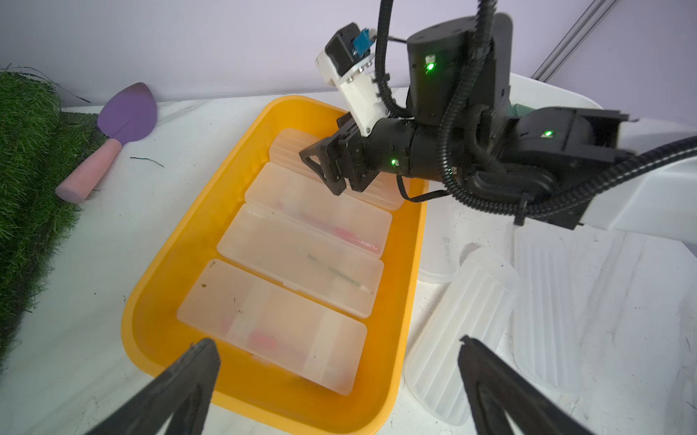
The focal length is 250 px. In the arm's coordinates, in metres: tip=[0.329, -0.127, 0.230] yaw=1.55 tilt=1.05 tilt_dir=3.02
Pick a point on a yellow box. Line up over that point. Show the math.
Yellow box: at (188, 241)
Spot straight below the gripper: (313, 371)
Error right in the image ~ -0.140 m
Error up in the image ~ 0.109 m
Image right, in the arm's axes = (cos(yaw), sin(yaw)) = (cos(1.55), sin(1.55)) = (0.021, 1.000)
Image up, in the arm's axes = (-sin(yaw), cos(yaw)) = (-1.000, 0.021)
Move = error right * image right + error up * image up = -0.140 * (0.021, 1.000) + 0.109 * (-1.000, 0.021) = (-0.112, -0.138) m
Goal = tip + move = (0.329, -0.127) + (-0.112, -0.138) = (0.217, -0.265) m
Distance to move = sqrt((-0.112)**2 + (-0.138)**2) = 0.178 m
Lined up to begin with (within 0.02 m)? 0.178 >= 0.02, so no
